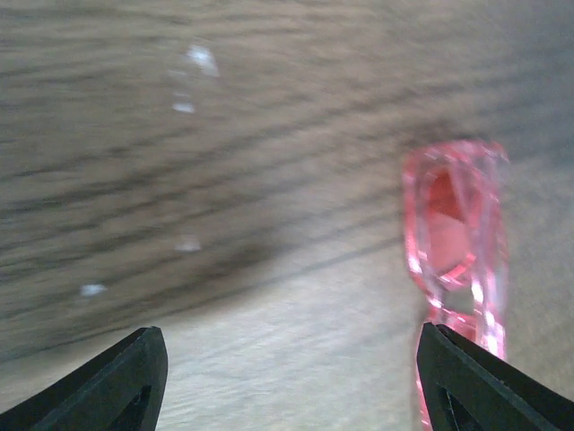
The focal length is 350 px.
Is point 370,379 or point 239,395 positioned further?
point 370,379

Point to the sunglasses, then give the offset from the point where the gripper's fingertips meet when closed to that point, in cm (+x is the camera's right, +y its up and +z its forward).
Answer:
(453, 225), offset (7.6, 3.1, 7.0)

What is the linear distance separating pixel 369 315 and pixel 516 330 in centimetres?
9.5

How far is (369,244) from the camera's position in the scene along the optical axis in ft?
0.492

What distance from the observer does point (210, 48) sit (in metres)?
0.120

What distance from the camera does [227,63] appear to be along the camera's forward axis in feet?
0.403

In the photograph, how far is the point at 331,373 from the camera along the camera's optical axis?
0.149 m

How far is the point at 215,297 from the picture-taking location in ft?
0.424

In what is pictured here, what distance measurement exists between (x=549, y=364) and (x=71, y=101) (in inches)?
10.41

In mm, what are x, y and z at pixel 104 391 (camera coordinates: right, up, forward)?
(-35, -33, 65)

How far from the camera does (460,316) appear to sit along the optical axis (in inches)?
6.79

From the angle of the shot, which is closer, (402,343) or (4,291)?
(4,291)

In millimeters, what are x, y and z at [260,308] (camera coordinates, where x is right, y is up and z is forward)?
(-12, -35, 136)

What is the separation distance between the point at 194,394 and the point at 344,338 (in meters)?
0.064

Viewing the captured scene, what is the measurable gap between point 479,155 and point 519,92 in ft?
0.132

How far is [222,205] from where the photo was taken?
0.417ft

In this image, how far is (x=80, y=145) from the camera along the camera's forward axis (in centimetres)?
11.0
